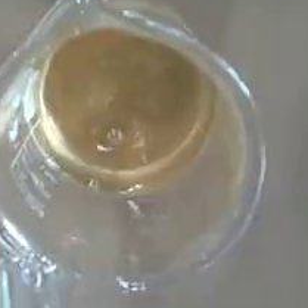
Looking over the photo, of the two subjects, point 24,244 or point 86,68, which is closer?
point 86,68

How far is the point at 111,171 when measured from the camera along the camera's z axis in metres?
0.24

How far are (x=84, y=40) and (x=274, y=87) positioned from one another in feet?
0.26

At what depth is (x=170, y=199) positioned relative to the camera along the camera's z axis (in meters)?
0.26

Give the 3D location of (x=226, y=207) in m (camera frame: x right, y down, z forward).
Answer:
(0.031, 0.024, 0.256)

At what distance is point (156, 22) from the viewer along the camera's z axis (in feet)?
0.75

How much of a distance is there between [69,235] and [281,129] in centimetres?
10.3

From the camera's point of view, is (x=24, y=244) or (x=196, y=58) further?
(x=24, y=244)

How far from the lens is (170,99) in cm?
23.3

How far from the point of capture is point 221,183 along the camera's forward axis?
10.02 inches

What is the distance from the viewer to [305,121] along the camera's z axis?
0.831 ft

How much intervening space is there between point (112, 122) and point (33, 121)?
0.117 feet

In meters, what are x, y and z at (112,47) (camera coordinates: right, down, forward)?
(-0.016, -0.040, 0.226)

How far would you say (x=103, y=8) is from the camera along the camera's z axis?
0.23 meters

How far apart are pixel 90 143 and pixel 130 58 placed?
0.04 metres

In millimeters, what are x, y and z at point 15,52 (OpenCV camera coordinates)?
(-58, -42, 238)

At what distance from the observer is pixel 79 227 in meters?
0.26

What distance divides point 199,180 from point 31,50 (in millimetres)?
90

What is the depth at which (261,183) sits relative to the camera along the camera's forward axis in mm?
260

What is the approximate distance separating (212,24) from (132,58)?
35 mm
